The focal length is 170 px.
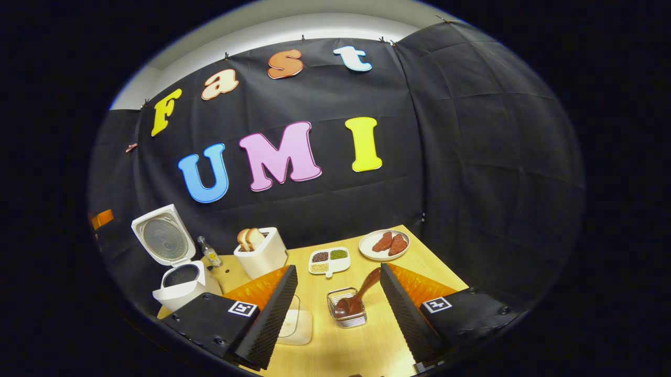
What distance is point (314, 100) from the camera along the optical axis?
0.693m

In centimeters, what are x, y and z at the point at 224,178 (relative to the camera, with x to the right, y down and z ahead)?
(-56.0, -7.4, 70.4)

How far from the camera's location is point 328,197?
0.805 m

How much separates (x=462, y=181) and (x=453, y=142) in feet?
0.746

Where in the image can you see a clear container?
[296,324]

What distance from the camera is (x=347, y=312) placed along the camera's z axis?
26.7cm

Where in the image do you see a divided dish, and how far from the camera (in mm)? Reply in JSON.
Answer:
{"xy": [328, 260], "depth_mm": 575}

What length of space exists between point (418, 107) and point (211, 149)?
1148 millimetres

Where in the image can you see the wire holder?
(347,309)

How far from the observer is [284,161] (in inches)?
29.06

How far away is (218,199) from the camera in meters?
0.719

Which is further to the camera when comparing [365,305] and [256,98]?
[256,98]

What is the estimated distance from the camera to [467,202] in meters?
0.637

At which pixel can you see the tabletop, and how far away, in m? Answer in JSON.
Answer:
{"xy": [419, 262], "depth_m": 0.450}

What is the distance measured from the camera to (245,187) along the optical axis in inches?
28.82

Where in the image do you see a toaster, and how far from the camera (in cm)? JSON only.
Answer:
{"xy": [262, 256], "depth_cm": 47.9}

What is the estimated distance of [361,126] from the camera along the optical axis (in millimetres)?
755

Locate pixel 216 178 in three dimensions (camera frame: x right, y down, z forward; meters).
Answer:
(-0.610, -0.079, 0.694)

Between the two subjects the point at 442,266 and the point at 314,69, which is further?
the point at 314,69

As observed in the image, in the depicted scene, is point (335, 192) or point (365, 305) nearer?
point (365, 305)

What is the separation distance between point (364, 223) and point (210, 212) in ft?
2.787
